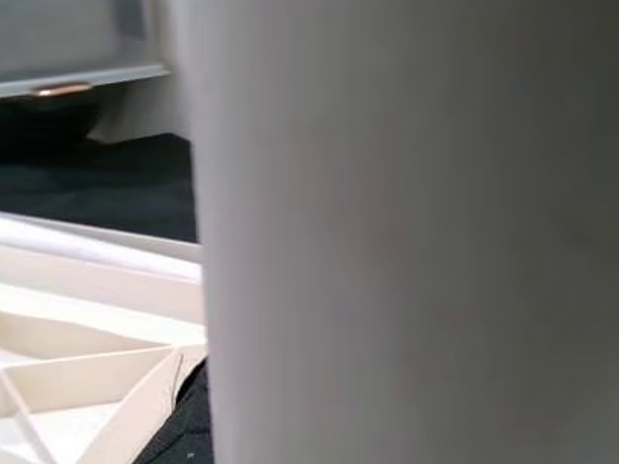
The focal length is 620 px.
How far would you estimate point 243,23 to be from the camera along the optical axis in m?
0.049

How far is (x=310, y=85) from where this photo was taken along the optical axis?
0.156 feet

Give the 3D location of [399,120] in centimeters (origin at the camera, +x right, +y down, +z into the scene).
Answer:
(0.7, -0.8, 4.6)

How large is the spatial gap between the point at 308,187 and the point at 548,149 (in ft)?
0.060

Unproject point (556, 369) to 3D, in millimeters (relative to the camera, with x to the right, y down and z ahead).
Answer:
(21, 11, 50)

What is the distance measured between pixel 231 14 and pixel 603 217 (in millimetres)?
32

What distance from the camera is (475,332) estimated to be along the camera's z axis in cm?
5.1

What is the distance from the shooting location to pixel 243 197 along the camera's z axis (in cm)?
5.3

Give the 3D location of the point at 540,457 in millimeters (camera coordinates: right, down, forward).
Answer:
(21, 20, 53)

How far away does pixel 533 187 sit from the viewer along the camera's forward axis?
46mm

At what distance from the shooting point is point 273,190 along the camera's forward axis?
2.03 inches

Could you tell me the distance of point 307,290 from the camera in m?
0.054

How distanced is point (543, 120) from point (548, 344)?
0.018m

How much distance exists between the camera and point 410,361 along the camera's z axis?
0.053 metres

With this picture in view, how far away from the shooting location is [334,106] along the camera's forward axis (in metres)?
0.048

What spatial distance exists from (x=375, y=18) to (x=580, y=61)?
0.014 metres
